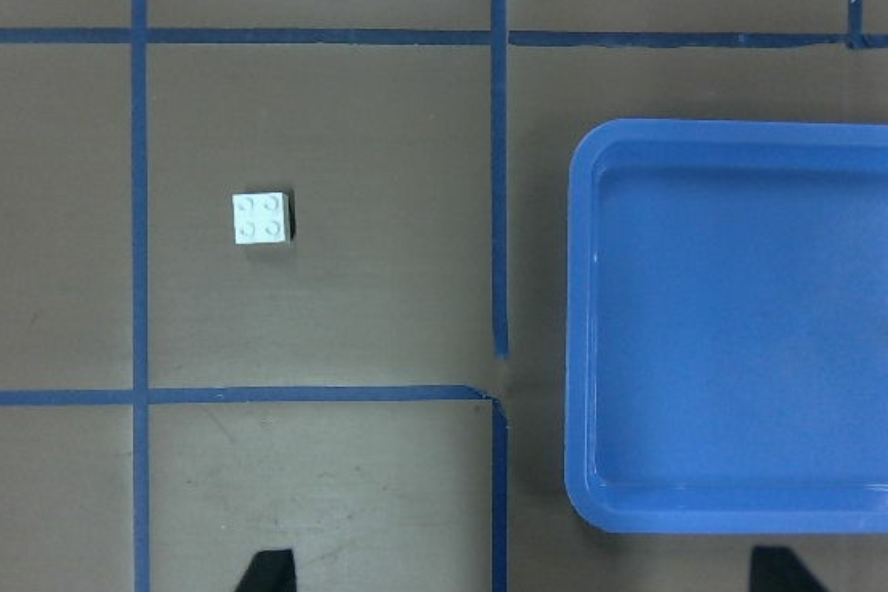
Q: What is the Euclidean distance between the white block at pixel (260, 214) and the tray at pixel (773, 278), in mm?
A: 348 mm
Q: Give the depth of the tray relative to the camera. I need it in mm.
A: 508 mm
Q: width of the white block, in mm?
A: 36 mm
